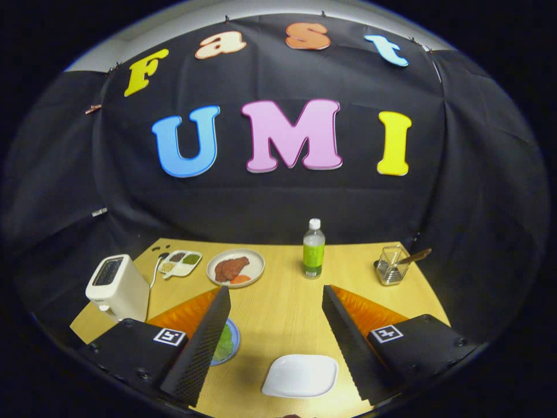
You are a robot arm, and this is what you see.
Tell me how far into the scene the spot at 273,353 sits, measured from the camera. Give it in cm.
Answer:
About 30 cm
Give me the depth of the spot at 312,76. Give it in cm.
Answer:
About 53 cm
Estimate depth: the spot at 304,202. Give it in cm.
Answer:
About 74 cm
Find the distance between the spot at 238,122 and the camera. Give it in cm.
Answer:
About 63 cm
I want to know how far the spot at 228,173 is from the camera. Give it in cm.
Answer:
About 71 cm
